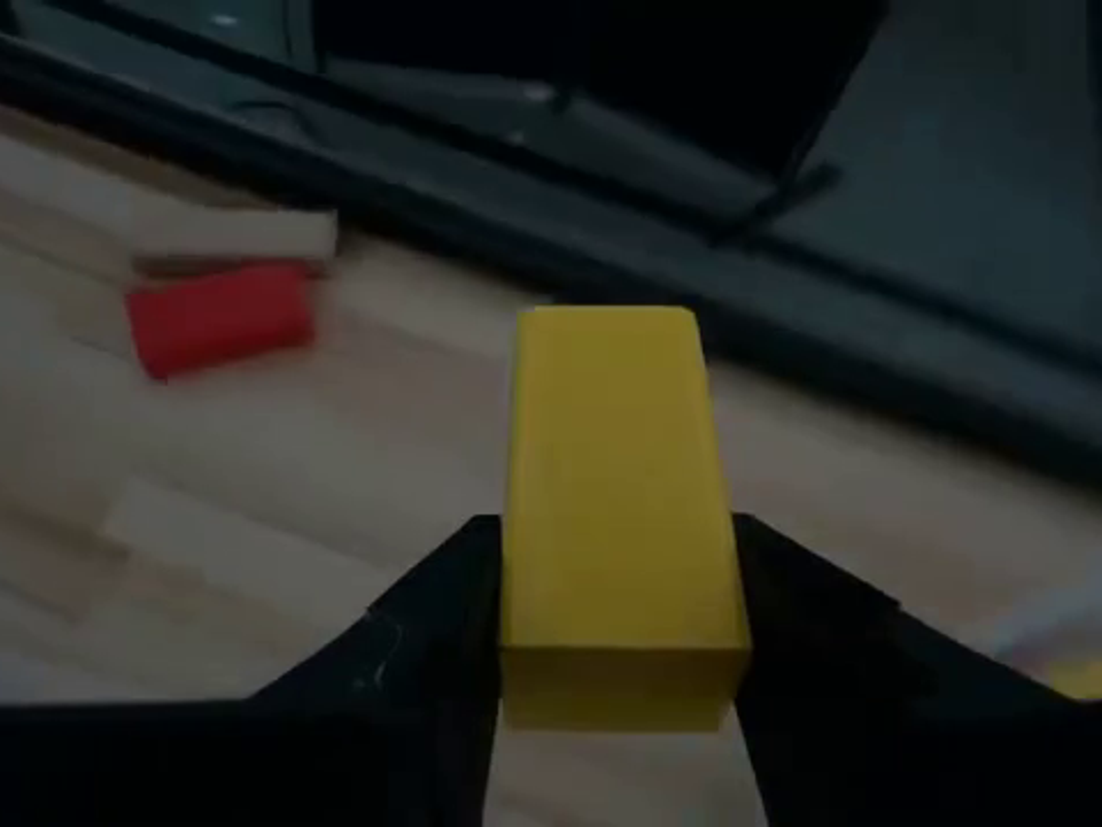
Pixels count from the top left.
shallower of the red block at pixel column 219, row 318 and the yellow bar block at pixel column 621, row 495 ... yellow bar block
width of the yellow bar block at pixel column 621, row 495 (centimetres) ... 2.9
longest extent of the yellow bar block at pixel column 621, row 495 (centimetres) ... 6.4
